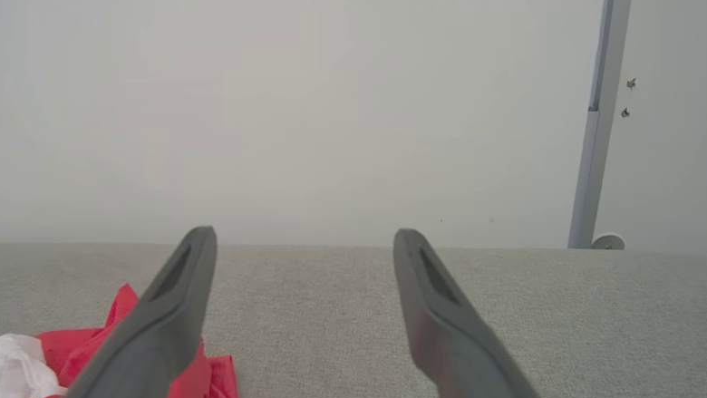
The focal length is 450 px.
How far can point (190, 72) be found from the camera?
56.2cm

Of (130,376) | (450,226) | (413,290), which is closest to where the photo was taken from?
(130,376)

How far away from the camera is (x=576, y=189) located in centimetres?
61.5

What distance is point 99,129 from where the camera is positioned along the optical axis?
598 mm

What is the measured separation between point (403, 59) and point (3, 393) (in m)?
0.49

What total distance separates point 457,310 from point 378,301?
30.8 centimetres

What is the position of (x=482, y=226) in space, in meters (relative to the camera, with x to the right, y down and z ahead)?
(0.171, 0.036, 0.637)

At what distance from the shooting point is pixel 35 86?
1.880 ft

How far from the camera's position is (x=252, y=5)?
0.53 m

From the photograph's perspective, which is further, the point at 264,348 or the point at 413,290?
the point at 264,348

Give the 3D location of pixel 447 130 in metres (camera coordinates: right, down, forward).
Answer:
(0.118, -0.088, 0.586)

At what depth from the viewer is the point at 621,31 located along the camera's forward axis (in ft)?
1.87

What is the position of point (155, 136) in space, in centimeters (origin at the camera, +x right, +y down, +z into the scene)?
(-27.7, -8.6, 59.9)

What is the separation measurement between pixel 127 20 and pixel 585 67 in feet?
1.86

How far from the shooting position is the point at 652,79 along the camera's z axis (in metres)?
0.61

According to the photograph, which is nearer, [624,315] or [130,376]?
[130,376]

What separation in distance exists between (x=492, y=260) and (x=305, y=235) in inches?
11.17

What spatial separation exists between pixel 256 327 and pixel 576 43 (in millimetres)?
475

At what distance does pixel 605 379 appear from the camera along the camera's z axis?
0.31 meters

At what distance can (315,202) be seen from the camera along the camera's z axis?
2.077 feet

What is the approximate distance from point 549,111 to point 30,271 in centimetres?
62.9

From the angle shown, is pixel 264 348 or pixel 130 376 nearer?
pixel 130 376

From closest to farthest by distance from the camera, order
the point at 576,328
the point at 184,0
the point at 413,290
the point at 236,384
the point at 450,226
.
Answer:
1. the point at 413,290
2. the point at 236,384
3. the point at 576,328
4. the point at 184,0
5. the point at 450,226
